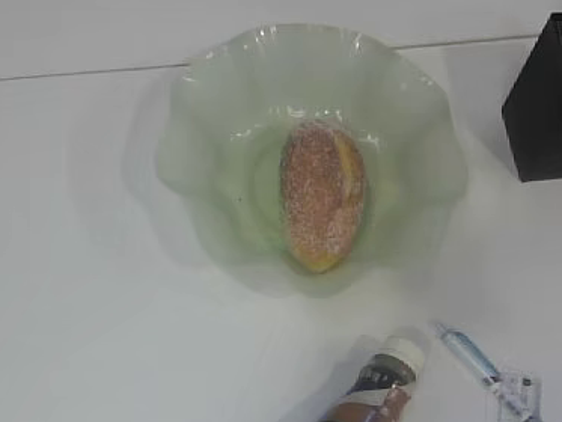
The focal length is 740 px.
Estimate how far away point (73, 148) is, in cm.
56.1
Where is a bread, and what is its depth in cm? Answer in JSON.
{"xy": [323, 166], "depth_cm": 50.7}
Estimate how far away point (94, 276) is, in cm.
52.7
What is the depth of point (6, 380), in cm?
49.4
